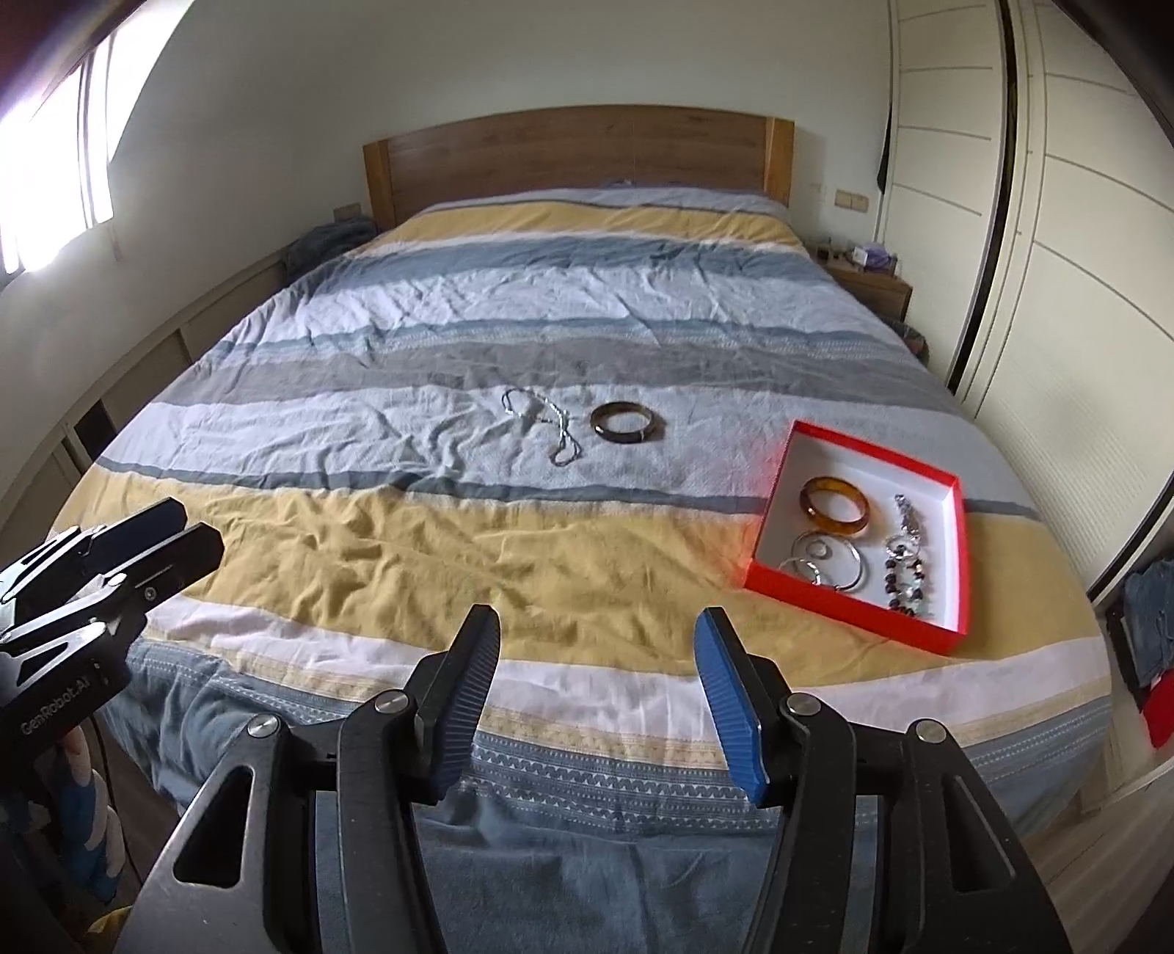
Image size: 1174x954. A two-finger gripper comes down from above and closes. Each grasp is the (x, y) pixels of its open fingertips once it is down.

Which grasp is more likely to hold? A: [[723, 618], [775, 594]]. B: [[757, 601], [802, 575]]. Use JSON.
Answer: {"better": "B", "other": "finger_hits_object"}

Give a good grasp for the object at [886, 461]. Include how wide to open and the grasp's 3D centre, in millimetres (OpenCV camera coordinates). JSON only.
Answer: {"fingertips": [[934, 539], [970, 550]], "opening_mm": 50, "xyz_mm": [353, 45, 346]}

